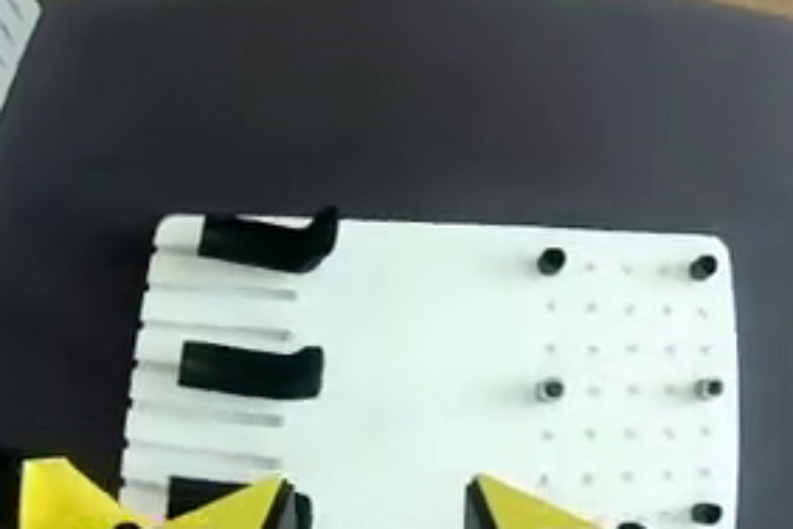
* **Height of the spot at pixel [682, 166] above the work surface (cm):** 0.0
